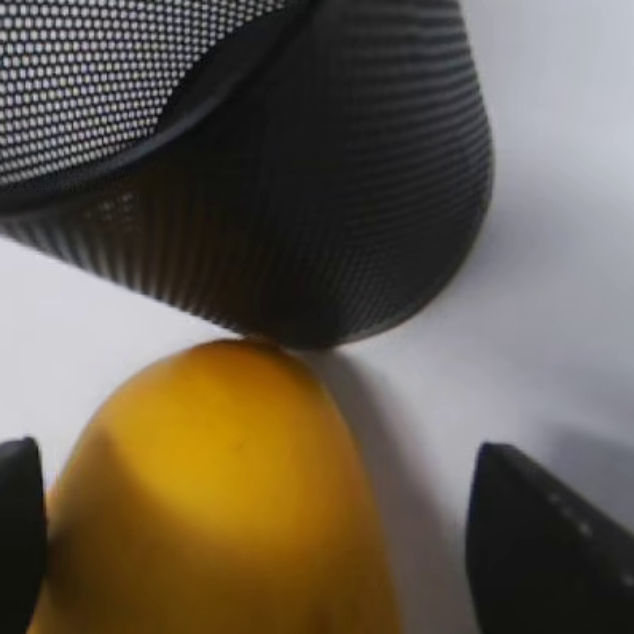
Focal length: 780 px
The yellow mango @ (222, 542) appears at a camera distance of 0.106 m.
